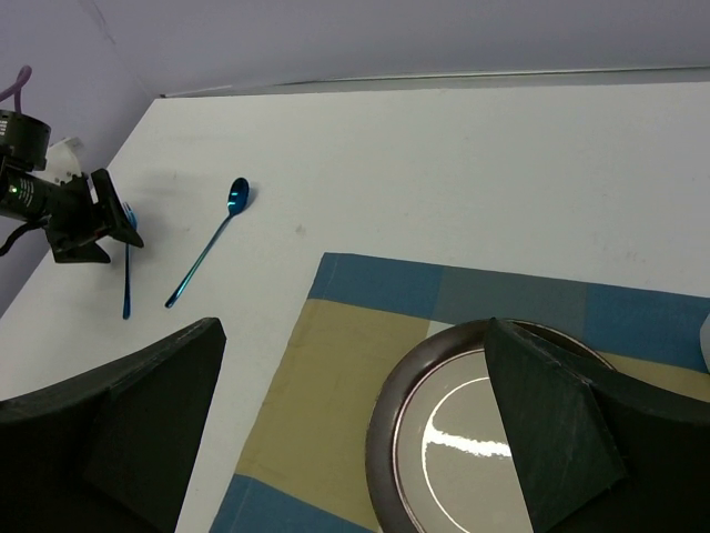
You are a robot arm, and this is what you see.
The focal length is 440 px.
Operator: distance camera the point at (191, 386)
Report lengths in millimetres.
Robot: 122 millimetres
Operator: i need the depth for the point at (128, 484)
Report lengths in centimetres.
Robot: 8.8 centimetres
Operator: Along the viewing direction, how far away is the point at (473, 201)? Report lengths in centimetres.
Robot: 50.0 centimetres
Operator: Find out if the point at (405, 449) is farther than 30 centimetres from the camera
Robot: yes
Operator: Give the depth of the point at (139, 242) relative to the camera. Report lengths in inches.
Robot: 25.2 inches
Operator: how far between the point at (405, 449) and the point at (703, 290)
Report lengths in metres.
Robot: 0.292 metres
